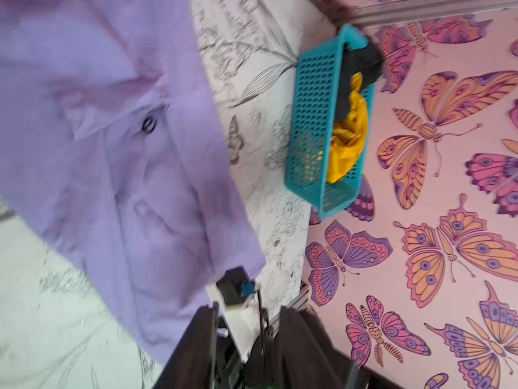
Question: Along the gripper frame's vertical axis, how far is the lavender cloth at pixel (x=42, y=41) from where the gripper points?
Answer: 0.082 metres up

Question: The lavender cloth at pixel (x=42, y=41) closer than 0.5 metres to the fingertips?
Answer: yep

